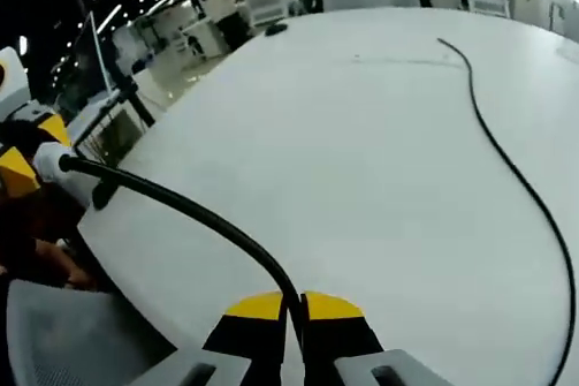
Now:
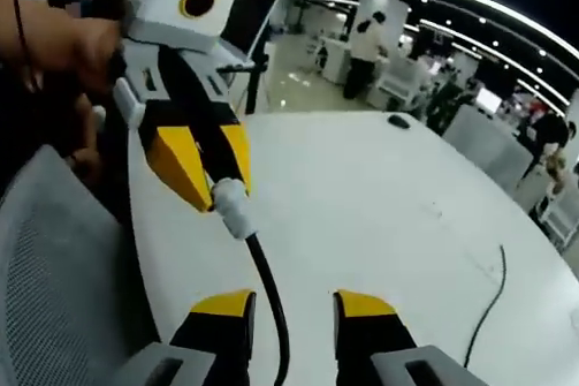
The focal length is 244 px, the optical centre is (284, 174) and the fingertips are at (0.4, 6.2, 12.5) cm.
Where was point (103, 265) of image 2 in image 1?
[115, 335]
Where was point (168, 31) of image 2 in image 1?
out of view
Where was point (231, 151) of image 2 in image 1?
[44, 129]
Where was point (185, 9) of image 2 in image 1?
out of view
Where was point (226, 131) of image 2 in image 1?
[42, 126]
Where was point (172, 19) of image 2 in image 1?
out of view
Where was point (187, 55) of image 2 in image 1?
[15, 113]
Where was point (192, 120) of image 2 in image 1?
[16, 140]
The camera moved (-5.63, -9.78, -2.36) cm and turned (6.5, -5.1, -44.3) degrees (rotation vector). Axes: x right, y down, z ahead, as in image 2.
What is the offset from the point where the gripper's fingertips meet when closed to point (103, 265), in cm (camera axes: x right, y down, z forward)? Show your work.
In image 1: (115, 335)
Lens distortion: too large to triangulate
Depth by eye ≈ 23.3 cm
Right of the camera ≈ -23.3 cm
Down from the camera ≈ 11.8 cm
Offset = (right, down, depth) - fingertips = (-23.3, 11.8, 23.3) - (0.4, 6.2, 12.5) = (-23.7, 5.6, 10.8) cm
Between the fingers? no
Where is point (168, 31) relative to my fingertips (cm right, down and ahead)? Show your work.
In image 1: out of view, so can't triangulate
Depth by eye ≈ 14.0 cm
Right of the camera ≈ -8.4 cm
Down from the camera ≈ -10.3 cm
Offset = (right, down, depth) - fingertips = (-8.4, -10.3, 14.0) - (0.4, 6.2, 12.5) = (-8.8, -16.5, 1.5) cm
Between the fingers? no
